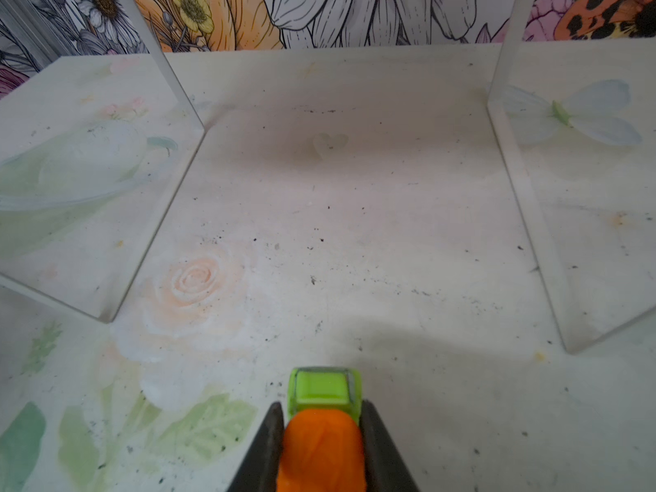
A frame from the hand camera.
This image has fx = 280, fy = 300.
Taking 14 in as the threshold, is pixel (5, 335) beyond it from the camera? No.
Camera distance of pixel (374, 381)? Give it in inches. Somewhere near 6 in.
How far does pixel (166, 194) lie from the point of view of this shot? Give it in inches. Its depth is about 10 in.
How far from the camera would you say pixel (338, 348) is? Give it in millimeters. Estimated at 155 mm.
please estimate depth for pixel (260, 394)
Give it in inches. 6 in, roughly.
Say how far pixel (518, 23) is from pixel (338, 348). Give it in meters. Around 0.24 m, point to point.
